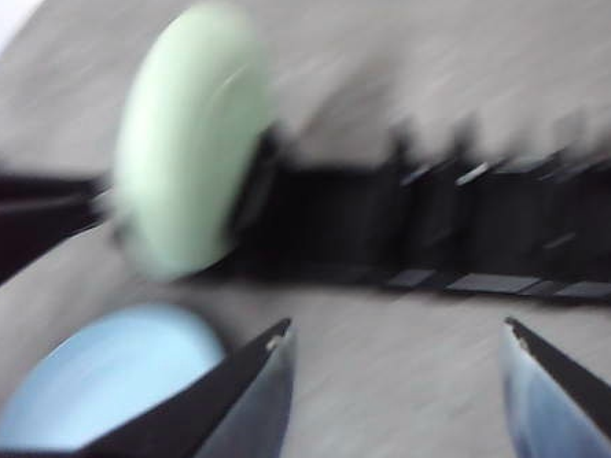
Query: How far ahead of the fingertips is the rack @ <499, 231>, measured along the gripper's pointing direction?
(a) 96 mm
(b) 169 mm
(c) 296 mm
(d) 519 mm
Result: c
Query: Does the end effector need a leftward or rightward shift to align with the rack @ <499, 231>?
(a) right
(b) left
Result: a
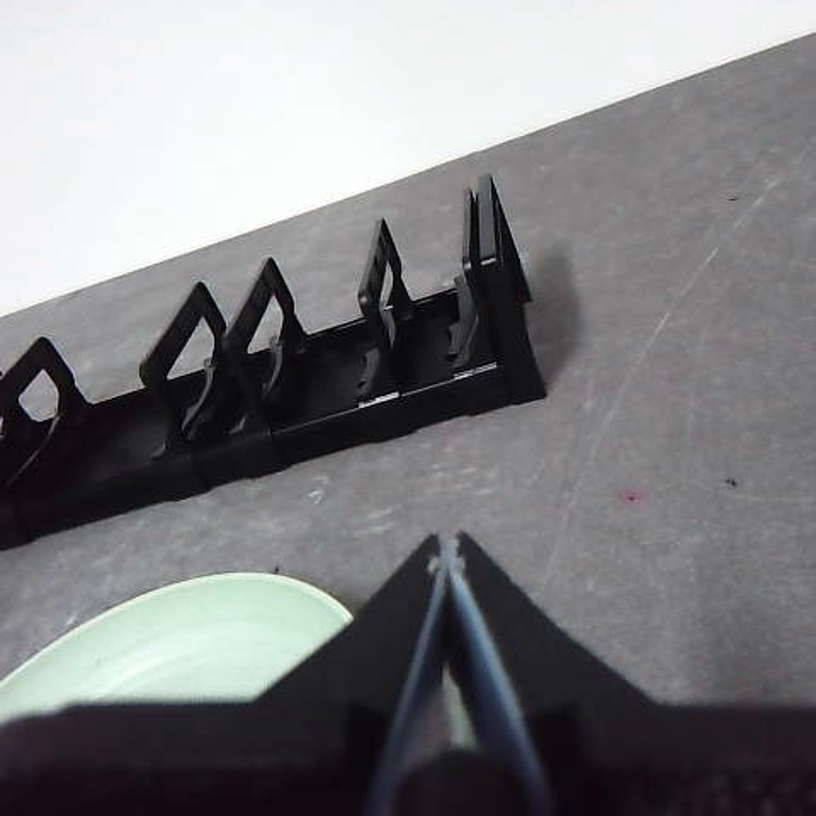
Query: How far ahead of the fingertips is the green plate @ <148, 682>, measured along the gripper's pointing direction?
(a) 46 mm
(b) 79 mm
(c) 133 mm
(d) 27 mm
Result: c
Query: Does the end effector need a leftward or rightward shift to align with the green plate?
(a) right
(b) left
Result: b
